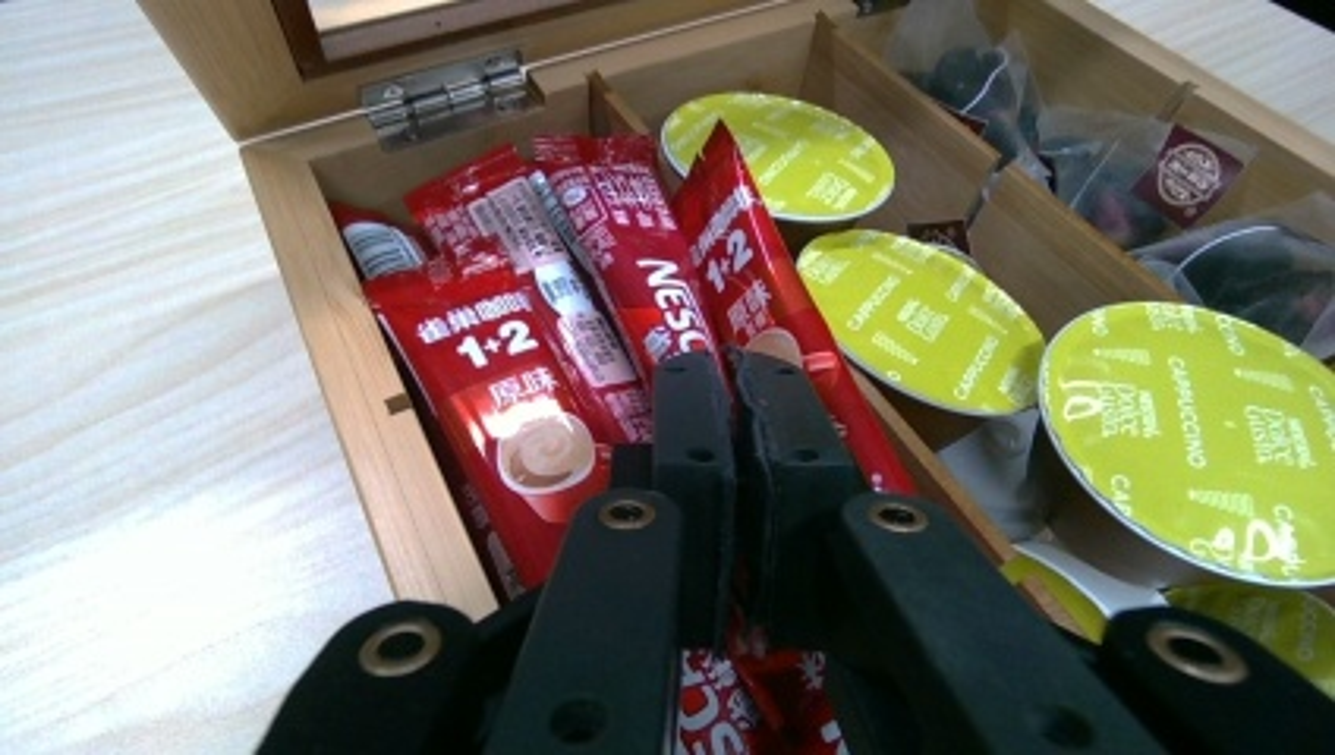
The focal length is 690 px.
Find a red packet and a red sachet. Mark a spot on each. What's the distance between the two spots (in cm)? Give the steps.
Red packet: pixel (461, 322), depth ~ 12.1 cm
Red sachet: pixel (599, 171), depth ~ 14.0 cm
Offset in the image plane ~ 4.0 cm
Depth offset = 14.0 - 12.1 = 1.9 cm
Distance = sqrt(offset in the image plane**2 + depth offset**2) = sqrt(4.0**2 + 1.9**2) = 4.4 cm
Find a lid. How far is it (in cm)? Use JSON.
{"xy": [1185, 401], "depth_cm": 11.2}
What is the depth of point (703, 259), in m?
0.130
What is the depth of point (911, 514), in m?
0.065
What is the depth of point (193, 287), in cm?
21.7
